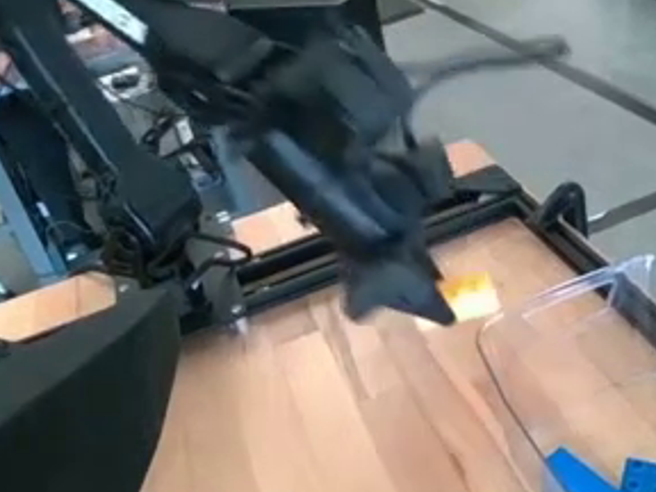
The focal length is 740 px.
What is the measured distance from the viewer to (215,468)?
23.72 inches

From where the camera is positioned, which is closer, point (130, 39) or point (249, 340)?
point (130, 39)

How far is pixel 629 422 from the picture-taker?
541mm

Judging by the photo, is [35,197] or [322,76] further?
[35,197]

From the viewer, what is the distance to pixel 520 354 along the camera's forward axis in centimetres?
62.5

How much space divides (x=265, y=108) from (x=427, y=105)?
257.8 centimetres

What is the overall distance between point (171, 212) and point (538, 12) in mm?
3391

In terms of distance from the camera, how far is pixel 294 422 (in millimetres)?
623

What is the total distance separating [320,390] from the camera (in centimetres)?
64.6

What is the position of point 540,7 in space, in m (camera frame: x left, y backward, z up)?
(-1.100, -3.650, 1.226)

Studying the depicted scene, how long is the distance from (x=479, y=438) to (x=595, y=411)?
0.092m

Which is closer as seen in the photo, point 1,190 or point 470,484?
point 470,484

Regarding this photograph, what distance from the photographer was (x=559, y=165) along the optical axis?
7.910 ft

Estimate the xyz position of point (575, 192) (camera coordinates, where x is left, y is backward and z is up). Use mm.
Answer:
(-259, -749, 56)

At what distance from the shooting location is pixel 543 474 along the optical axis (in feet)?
1.721

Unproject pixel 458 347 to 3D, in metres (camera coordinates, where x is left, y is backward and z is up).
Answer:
(-0.116, -0.647, -0.088)

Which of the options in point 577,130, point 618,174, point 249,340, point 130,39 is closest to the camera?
point 130,39

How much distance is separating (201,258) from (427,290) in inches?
11.00

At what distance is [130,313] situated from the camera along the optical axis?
9.7 centimetres

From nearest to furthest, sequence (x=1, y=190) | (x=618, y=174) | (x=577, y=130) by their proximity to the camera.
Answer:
(x=1, y=190) → (x=618, y=174) → (x=577, y=130)

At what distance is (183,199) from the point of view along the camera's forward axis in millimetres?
693

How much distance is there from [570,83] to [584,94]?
0.119 metres

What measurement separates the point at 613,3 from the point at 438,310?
346.4cm
